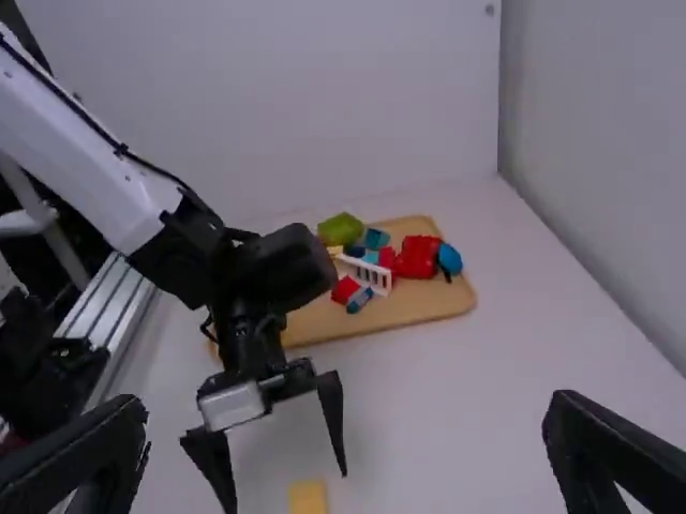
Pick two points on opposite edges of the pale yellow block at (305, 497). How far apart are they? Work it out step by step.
Actual span: about 3.6 cm
Edge pixels: (289, 497), (326, 497)
Span in the image = 326 - 289 = 37 px
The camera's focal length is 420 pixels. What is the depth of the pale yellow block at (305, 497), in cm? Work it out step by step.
Distance from the camera = focal length * actual span / span in the image = 420 * 3.6 / 37 = 40.9 cm
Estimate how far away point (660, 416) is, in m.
0.41
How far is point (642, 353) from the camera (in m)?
0.47
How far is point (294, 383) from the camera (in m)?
0.35
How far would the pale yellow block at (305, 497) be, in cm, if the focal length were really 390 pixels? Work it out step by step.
Distance from the camera = focal length * actual span / span in the image = 390 * 3.6 / 37 = 37.9 cm
